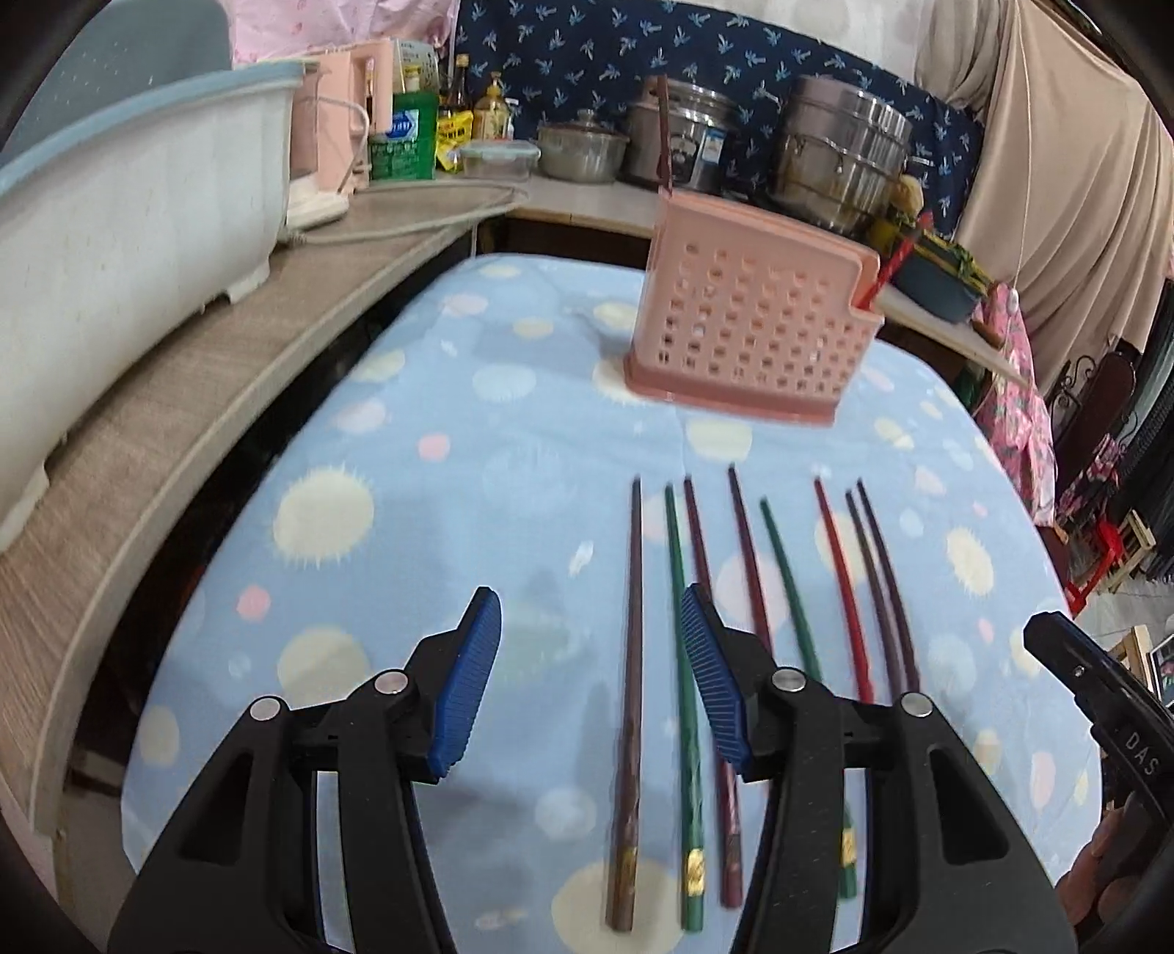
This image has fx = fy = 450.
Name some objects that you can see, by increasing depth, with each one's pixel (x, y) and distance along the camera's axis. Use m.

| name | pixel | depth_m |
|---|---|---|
| green chopstick | [690, 736] | 0.169 |
| red chopstick | [865, 690] | 0.186 |
| brown chopstick | [894, 674] | 0.193 |
| brown chopstick | [756, 599] | 0.221 |
| red chopstick | [924, 221] | 0.259 |
| pink plastic basket | [749, 310] | 0.275 |
| steel pot with lid | [841, 151] | 0.569 |
| clear plastic container | [497, 160] | 0.650 |
| steel pot with lid | [702, 122] | 0.668 |
| steel pot with lid | [583, 150] | 0.702 |

